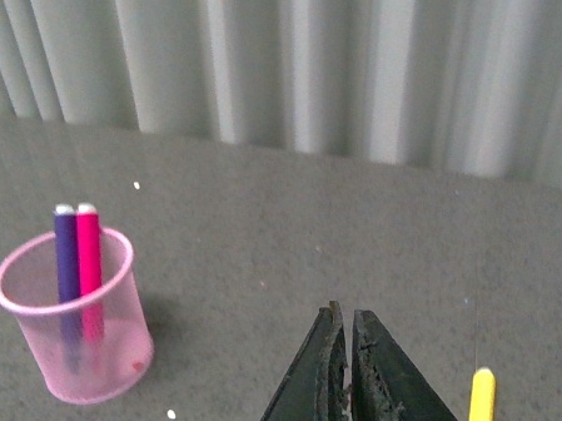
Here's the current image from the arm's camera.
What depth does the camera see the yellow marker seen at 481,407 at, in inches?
13.0 in.

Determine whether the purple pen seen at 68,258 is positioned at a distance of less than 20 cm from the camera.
no

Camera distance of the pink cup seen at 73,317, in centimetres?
31.8 cm.

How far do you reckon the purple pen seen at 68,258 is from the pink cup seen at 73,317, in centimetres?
They're about 5.6 cm apart.

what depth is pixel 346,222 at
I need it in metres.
Roughly 0.542 m.

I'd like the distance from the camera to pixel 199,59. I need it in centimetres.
It's roughly 70.6 cm from the lens.

